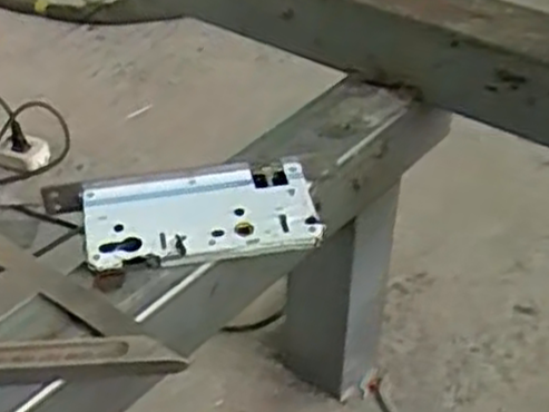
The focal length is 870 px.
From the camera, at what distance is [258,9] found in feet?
2.94

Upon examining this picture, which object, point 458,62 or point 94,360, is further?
point 458,62

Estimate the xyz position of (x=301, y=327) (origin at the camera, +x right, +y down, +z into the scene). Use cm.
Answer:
(3.2, 14.9, 107.2)

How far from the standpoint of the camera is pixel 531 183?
130.4cm

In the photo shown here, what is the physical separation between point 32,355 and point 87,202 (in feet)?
0.52

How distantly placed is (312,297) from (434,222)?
0.30 m

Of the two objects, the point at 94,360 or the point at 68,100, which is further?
the point at 68,100

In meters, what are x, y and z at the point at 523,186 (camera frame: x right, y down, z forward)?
(0.357, -0.028, 1.304)

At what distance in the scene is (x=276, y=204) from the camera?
683mm

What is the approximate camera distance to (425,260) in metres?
1.20

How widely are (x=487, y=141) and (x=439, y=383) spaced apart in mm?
420

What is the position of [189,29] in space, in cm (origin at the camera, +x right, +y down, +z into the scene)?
(-15.8, -32.9, 162.3)

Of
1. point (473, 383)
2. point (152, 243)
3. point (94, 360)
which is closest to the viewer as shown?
point (94, 360)

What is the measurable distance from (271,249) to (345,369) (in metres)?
0.41

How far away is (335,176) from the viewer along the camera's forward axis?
29.96 inches

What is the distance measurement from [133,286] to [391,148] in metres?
0.30

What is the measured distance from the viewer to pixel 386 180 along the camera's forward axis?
83.9 cm

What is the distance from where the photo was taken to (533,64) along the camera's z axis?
2.452 feet

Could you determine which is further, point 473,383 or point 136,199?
point 473,383

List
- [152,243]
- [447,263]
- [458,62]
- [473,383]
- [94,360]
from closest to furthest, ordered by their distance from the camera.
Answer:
[94,360] → [152,243] → [458,62] → [473,383] → [447,263]

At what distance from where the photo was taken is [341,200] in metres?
0.80

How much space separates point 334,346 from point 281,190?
1.379 ft

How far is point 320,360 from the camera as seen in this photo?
1.08 m
